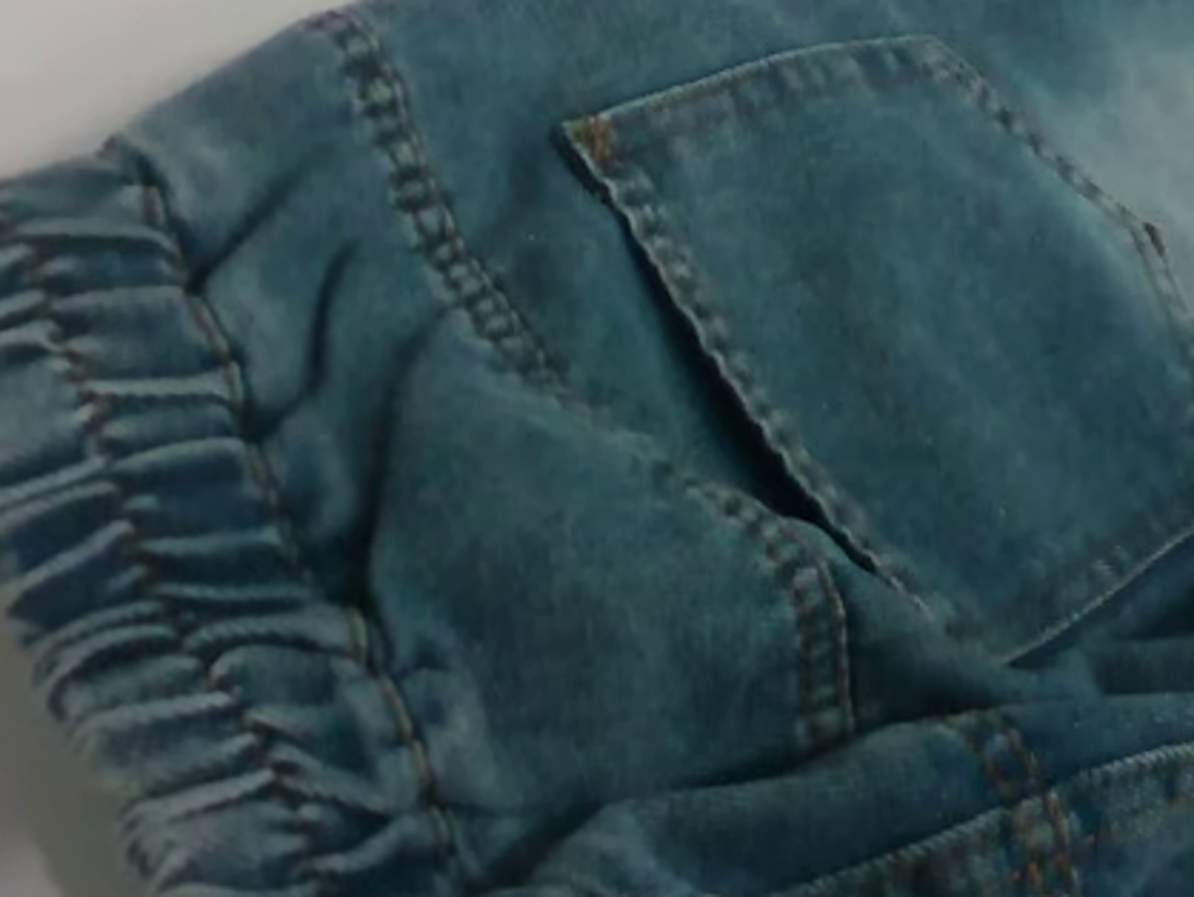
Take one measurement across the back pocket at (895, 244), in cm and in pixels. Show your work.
Actual span: about 12.5 cm
Opposite edges: (768, 62), (1130, 579)
Apparent span = sqrt((1130 - 768)^2 + (579 - 62)^2) = 631 px
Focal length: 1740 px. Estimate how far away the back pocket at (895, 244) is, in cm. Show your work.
Depth = focal length * actual span / apparent span = 1740 * 12.5 / 631 = 34.5 cm
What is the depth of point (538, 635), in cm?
25.4
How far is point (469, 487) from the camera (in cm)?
26.3
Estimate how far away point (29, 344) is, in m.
0.245
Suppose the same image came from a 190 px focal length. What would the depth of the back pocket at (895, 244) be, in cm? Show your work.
Depth = focal length * actual span / apparent span = 190 * 12.5 / 631 = 3.8 cm
